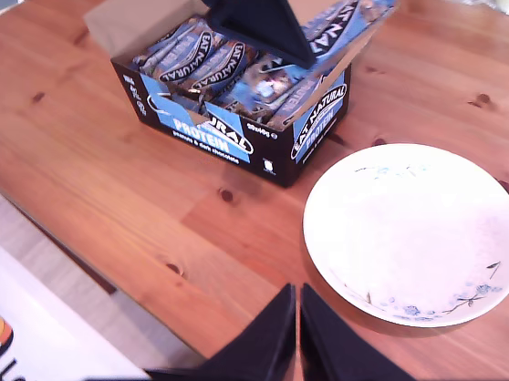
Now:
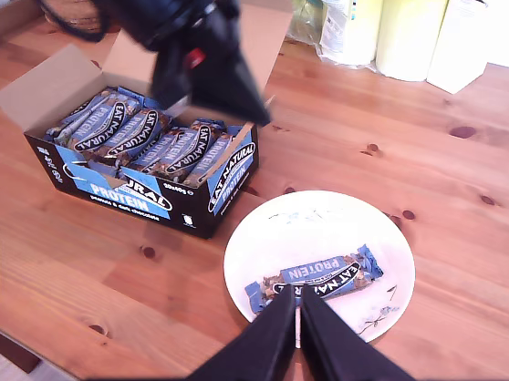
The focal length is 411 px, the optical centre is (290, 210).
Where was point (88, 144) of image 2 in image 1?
[172, 75]
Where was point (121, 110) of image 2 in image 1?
[208, 41]
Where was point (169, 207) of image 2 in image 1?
[250, 150]
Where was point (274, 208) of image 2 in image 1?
[361, 160]
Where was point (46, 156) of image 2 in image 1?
[132, 85]
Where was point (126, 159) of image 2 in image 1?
[210, 95]
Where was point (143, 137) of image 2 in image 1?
[228, 71]
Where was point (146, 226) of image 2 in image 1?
[225, 168]
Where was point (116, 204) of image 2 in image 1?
[197, 142]
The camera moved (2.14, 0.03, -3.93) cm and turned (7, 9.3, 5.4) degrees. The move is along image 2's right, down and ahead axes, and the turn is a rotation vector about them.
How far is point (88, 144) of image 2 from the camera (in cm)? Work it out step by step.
Same point in image 1: (172, 75)
Lens distortion: small
Without the rotation = (172, 75) rotated by (-7, -9.3, -5.4) degrees = (90, 137)
Disparity in y = 137 - 144 = -7 px, too small to triangulate
Estimated depth ≈ 50.6 cm
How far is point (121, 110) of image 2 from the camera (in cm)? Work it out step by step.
Same point in image 1: (208, 41)
Lens distortion: small
Without the rotation = (208, 41) rotated by (-7, -9.3, -5.4) degrees = (127, 102)
Disparity in y = 102 - 110 = -8 px, too small to triangulate
Estimated depth ≈ 54.5 cm
